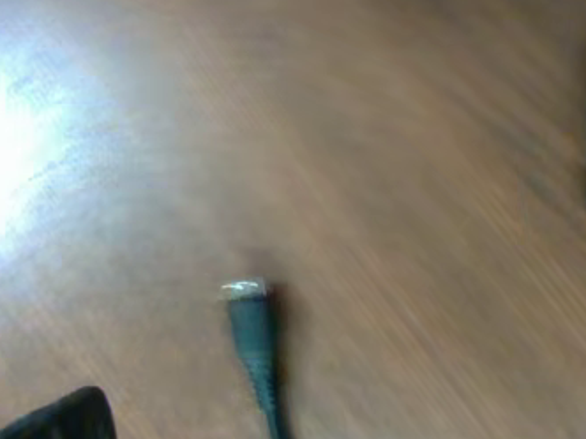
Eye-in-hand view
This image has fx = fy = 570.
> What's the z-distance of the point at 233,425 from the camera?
approx. 8.4 inches
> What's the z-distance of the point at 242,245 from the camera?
approx. 8.4 inches
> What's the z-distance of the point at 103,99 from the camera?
approx. 9.1 inches
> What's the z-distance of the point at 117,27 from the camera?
approx. 9.1 inches
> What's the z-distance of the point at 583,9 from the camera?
approx. 7.1 inches
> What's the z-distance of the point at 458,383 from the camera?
approx. 7.5 inches
